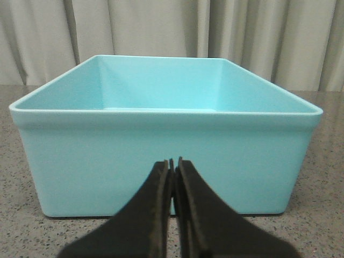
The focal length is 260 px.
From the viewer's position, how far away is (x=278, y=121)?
0.658ft

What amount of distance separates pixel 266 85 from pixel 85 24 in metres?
0.470

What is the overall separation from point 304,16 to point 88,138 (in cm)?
65.2

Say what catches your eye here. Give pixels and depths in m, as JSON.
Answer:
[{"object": "blue box", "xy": [167, 155], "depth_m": 0.209}]

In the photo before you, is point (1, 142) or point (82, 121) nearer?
point (82, 121)

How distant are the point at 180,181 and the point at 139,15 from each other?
1.948 ft

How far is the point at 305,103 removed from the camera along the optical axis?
230 mm

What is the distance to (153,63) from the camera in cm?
48.7

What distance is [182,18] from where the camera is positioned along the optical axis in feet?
2.086

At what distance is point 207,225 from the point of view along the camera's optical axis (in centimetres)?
6.8

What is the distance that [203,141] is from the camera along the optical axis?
0.672 ft

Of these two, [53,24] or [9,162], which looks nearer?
[9,162]

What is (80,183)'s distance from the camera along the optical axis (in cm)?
21.4

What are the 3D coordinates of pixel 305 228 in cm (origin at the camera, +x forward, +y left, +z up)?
(23.0, -11.5, -9.7)

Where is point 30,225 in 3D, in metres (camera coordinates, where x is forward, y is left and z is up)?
(0.222, 0.118, -0.090)

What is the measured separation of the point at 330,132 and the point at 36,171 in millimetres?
437

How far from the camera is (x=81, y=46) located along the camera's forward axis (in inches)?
24.71

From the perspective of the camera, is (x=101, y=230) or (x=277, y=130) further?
(x=277, y=130)
